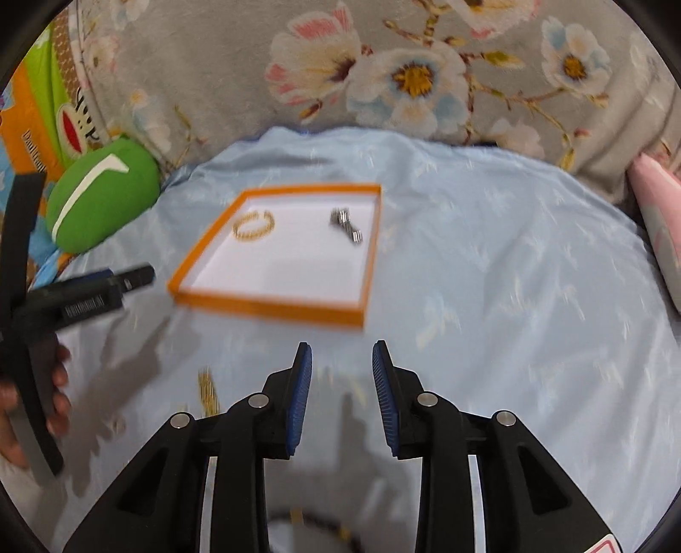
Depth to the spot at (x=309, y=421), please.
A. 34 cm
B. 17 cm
B
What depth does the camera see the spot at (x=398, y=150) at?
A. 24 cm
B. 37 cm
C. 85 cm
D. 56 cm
B
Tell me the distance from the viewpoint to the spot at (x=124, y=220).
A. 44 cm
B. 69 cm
A
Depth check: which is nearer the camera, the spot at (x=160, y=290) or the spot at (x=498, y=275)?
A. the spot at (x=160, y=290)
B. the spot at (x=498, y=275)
B
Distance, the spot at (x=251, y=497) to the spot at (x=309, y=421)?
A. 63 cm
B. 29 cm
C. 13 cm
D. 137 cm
C
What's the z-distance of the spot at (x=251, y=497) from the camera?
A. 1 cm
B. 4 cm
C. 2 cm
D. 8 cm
B
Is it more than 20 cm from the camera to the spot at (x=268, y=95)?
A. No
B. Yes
B
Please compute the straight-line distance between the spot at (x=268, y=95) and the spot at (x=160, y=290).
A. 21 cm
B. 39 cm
B
